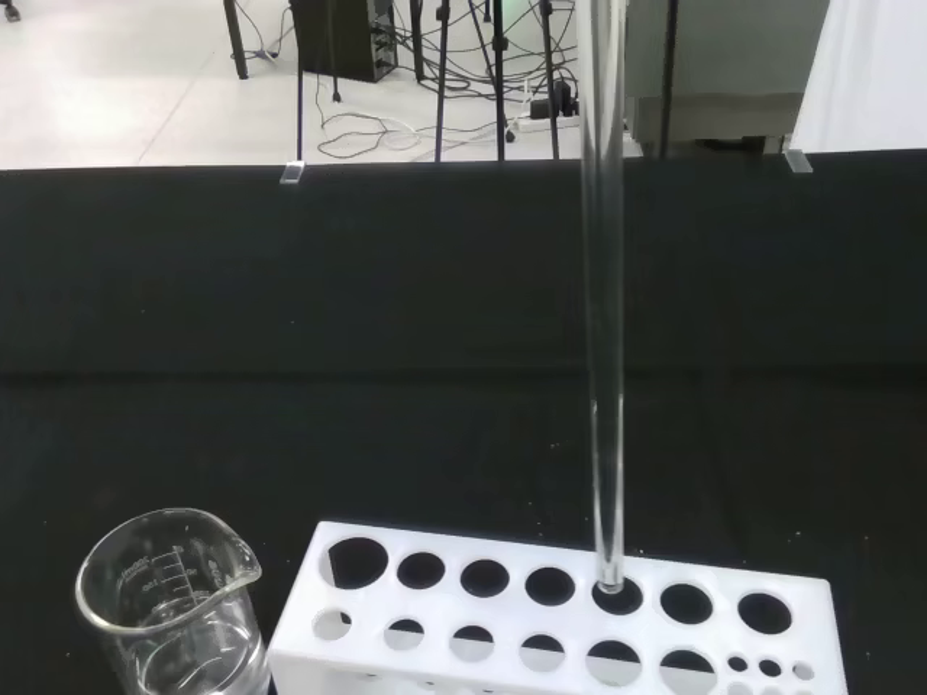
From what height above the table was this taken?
It's 40.8 centimeters up.

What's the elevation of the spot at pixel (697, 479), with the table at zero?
Its height is 0.0 centimeters.

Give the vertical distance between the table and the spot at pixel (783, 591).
It's 8.6 centimeters up.

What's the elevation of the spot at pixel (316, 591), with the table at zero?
Its height is 8.6 centimeters.

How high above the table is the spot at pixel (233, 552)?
It's 8.6 centimeters up.

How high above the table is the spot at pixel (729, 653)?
Its height is 8.4 centimeters.

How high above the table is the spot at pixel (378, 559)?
It's 8.5 centimeters up.

